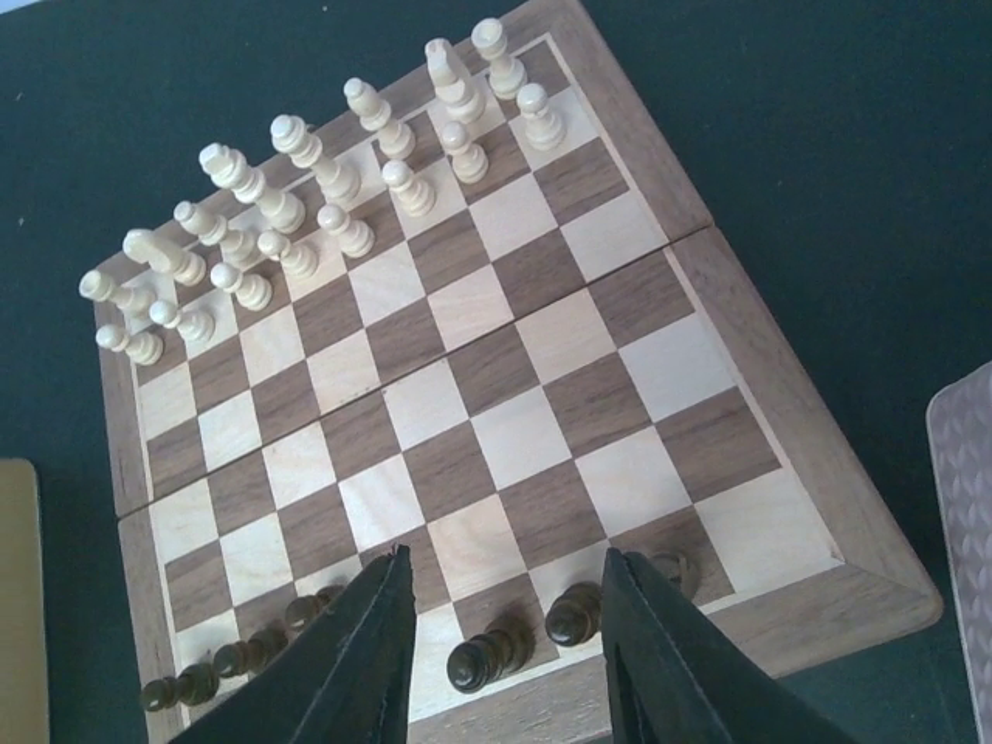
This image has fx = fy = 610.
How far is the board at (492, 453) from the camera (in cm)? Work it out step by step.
True span ≈ 28.7 cm
Endpoints: (140, 665), (757, 295)
Span in pixels = sqrt((757 - 140)^2 + (665 - 295)^2) = 719 px
Distance from the camera = focal length * true span / span in pixels = 610 * 28.7 / 719 = 24.3 cm
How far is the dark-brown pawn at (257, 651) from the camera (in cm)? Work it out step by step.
True span ≈ 2.8 cm
Endpoints: (216, 669), (286, 639)
Span in pixels = sqrt((286 - 216)^2 + (669 - 639)^2) = 76 px
Distance from the camera = focal length * true span / span in pixels = 610 * 2.8 / 76 = 22.5 cm
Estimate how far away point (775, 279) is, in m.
0.233
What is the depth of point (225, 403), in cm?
27.4
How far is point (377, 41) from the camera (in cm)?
33.6
